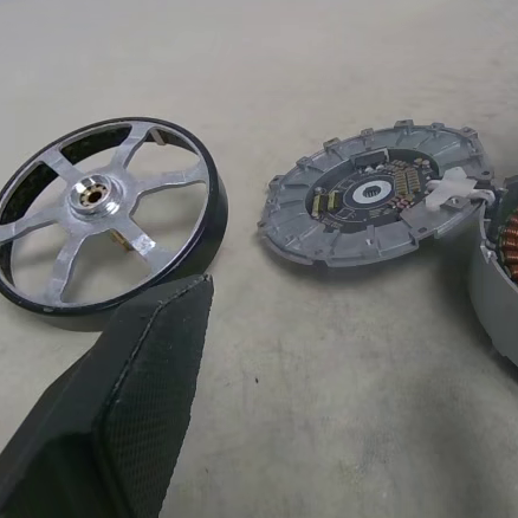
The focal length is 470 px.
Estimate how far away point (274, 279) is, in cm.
16.7
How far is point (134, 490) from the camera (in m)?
0.06
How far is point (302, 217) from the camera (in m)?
0.17
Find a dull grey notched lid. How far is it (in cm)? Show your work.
Pixel: (348, 207)
Edges: (259, 229), (487, 161)
Size in pixels = √((487 - 259)² + (229 - 161)²) = 238 px
Real size ≈ 8.4 cm
Distance from the camera = focal length × real size / size in pixels = 470 × 8.4 / 238 = 16.6 cm
